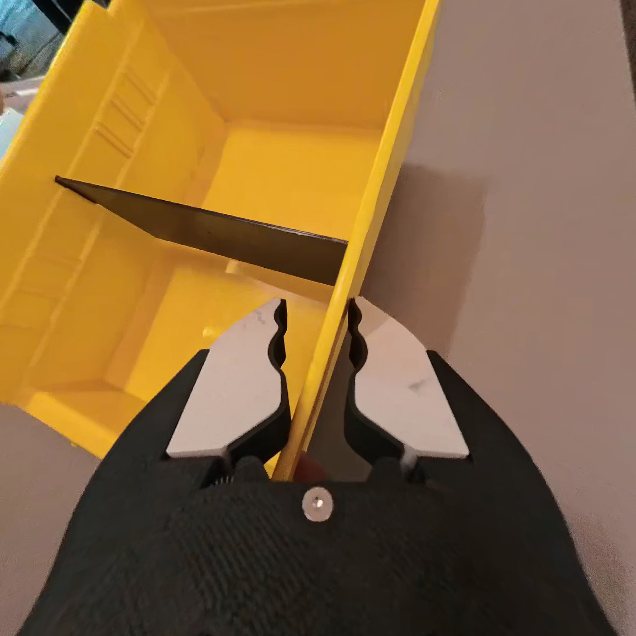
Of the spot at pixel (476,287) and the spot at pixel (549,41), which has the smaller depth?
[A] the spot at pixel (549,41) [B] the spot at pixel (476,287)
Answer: B
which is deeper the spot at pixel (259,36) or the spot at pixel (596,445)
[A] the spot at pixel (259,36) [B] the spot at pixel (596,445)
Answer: A
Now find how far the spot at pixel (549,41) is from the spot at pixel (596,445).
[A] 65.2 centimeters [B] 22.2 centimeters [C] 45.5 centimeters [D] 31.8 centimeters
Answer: D
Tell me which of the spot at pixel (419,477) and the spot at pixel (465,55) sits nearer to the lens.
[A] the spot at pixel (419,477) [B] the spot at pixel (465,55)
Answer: A
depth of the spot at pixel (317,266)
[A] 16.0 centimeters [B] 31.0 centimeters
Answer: A
